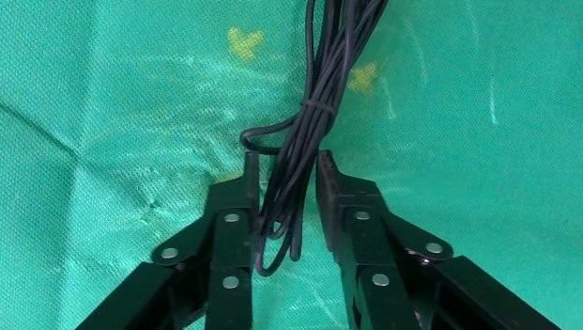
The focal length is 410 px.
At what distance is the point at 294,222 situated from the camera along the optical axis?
0.160m

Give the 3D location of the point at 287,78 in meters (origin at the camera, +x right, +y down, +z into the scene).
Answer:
(-0.002, -0.037, 0.174)

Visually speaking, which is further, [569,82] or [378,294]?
[569,82]

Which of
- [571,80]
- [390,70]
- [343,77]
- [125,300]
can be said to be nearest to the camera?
[125,300]

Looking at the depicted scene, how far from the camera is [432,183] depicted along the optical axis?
210 mm

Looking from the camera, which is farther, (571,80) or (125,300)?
(571,80)

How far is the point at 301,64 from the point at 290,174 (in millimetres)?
53

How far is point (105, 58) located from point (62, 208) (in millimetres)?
62

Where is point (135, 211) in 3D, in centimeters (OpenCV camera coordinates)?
(-6.5, 1.9, 16.6)

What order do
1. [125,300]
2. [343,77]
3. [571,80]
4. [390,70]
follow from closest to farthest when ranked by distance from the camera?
[125,300]
[343,77]
[390,70]
[571,80]

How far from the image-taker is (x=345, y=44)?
0.516 feet

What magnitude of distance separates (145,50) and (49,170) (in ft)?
0.197

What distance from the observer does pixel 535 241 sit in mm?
241

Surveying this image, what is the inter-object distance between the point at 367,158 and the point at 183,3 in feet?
0.346

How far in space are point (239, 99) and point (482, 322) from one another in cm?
12.0

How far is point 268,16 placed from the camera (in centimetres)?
16.6

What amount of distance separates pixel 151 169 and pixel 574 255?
247 millimetres

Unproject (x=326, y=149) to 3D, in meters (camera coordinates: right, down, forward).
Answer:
(0.015, -0.007, 0.188)

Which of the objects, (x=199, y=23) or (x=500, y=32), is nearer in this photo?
(x=199, y=23)

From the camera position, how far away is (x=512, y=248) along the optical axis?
0.775ft

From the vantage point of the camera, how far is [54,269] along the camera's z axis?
16.1cm

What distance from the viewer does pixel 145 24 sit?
0.500ft

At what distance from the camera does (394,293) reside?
0.279 feet
